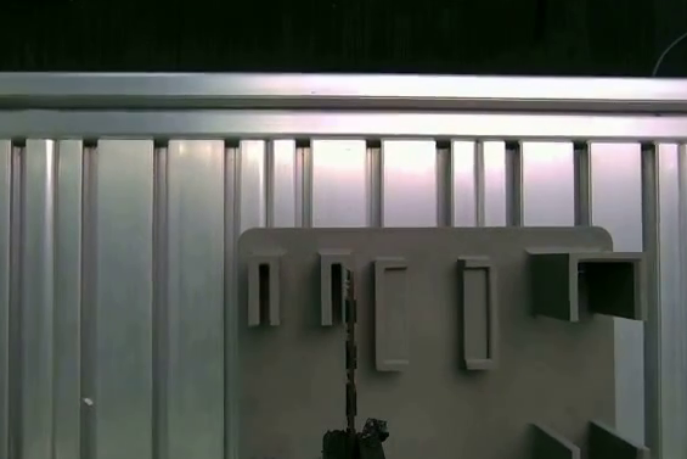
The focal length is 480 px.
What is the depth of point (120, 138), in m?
0.267
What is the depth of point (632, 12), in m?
1.125
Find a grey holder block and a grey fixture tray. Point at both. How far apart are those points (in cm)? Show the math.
Grey holder block: at (573, 284), depth: about 22.7 cm
Grey fixture tray: at (486, 369), depth: about 25.2 cm
Difference across the image: about 5.7 cm
Depth difference = 25.2 - 22.7 = 2.5 cm
Straight-line distance = sqrt(difference across the image^2 + depth difference^2) = sqrt(5.7^2 + 2.5^2) = 6.2 cm
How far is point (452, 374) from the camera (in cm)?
26.2
